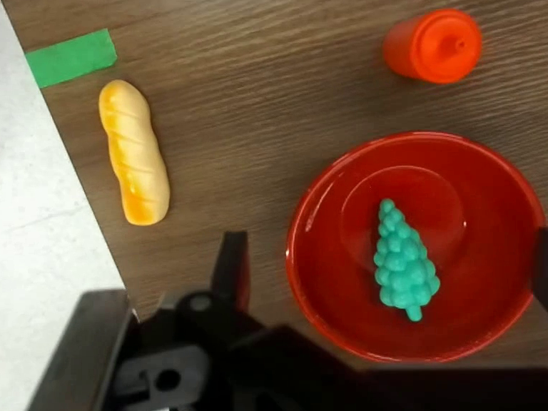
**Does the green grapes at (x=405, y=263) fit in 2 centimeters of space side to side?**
No

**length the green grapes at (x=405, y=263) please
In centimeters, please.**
Approximately 9.4 centimeters.

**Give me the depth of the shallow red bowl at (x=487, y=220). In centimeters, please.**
The shallow red bowl at (x=487, y=220) sits about 36.5 centimeters away.

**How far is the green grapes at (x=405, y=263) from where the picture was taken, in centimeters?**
I'd say 36.2 centimeters.

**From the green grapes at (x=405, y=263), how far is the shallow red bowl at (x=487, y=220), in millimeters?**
I'd say 65 millimeters.

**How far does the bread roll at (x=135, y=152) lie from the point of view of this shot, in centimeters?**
I'd estimate 34.9 centimeters.

